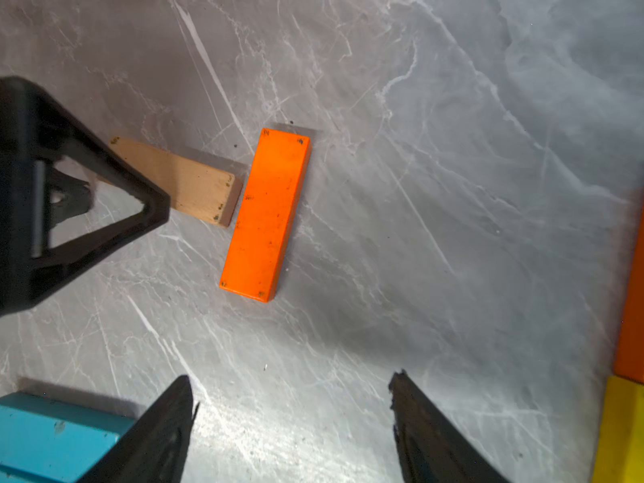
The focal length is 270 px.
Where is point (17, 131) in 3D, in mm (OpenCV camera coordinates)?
(-91, -31, 70)

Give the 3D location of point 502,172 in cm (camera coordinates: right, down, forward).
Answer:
(9.8, -3.6, 15.9)

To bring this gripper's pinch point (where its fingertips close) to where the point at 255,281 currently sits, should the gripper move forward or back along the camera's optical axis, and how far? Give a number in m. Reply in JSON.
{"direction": "forward", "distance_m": 0.048}

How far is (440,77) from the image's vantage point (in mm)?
167

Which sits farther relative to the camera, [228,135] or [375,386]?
[228,135]

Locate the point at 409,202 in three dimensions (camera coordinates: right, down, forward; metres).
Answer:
(0.049, -0.021, 0.159)

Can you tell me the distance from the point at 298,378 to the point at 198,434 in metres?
0.065

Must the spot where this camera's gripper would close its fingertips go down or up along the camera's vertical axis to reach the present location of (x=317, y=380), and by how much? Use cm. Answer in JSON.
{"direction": "down", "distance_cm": 2.2}

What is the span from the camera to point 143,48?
0.180 meters

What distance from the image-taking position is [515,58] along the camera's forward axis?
16.7 cm

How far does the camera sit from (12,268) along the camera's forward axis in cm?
6.9

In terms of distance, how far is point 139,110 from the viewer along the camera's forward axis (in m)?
0.174

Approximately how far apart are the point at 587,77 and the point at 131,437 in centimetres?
25.1

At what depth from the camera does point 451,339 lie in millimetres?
150

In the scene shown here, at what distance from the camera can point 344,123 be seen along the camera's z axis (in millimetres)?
167

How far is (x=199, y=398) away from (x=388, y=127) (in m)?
0.184

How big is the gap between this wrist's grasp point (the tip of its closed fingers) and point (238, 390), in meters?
0.073

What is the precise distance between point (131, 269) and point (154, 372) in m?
0.061

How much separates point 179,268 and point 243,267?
0.158 ft

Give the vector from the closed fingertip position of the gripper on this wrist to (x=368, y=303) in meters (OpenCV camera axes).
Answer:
(0.035, -0.017, 0.058)

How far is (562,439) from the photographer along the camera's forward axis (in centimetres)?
14.3

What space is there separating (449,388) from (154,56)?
0.268 meters

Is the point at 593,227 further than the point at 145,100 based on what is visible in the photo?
No

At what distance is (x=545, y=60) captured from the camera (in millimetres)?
166
